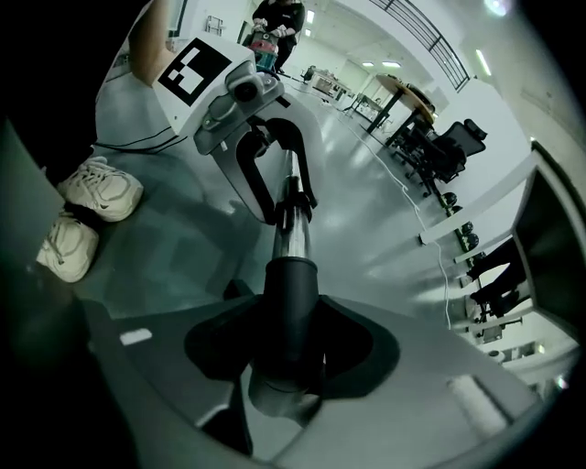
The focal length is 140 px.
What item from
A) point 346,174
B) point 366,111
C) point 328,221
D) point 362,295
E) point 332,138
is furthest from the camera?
point 366,111

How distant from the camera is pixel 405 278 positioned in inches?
14.65

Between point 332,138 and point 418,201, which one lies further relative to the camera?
point 418,201

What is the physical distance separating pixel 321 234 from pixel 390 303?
0.883 ft

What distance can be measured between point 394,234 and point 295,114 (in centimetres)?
53.2

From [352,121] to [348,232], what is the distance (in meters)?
2.01

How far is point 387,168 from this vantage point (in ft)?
3.02

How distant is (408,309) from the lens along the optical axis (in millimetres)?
319

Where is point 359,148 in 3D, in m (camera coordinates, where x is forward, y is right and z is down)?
(0.832, 0.458, -0.560)

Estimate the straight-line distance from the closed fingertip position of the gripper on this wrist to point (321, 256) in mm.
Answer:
197

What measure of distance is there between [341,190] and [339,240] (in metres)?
0.21

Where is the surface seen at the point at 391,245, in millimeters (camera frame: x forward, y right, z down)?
(419, 338, 53)

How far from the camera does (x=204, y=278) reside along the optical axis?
195mm

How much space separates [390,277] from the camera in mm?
346

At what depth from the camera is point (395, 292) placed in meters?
0.33

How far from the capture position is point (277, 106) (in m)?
0.11

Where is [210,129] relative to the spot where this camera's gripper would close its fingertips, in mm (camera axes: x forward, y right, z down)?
(6, -79, -156)

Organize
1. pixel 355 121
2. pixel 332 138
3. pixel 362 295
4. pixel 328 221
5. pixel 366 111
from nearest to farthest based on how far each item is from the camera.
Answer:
pixel 362 295
pixel 328 221
pixel 332 138
pixel 355 121
pixel 366 111

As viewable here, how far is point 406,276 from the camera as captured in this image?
383mm

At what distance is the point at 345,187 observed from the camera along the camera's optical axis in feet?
1.54

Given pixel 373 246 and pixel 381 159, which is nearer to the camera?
pixel 373 246

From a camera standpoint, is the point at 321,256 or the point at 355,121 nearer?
the point at 321,256

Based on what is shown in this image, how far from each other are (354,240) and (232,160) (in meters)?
0.34

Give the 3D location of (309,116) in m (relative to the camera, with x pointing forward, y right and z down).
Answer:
(0.117, 0.017, -0.114)

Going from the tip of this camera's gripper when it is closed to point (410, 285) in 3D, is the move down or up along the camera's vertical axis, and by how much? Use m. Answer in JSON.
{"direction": "down", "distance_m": 0.137}

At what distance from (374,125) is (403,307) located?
217.0cm

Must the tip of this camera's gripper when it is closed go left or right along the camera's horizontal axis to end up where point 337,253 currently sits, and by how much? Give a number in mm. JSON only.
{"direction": "right", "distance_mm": 110}
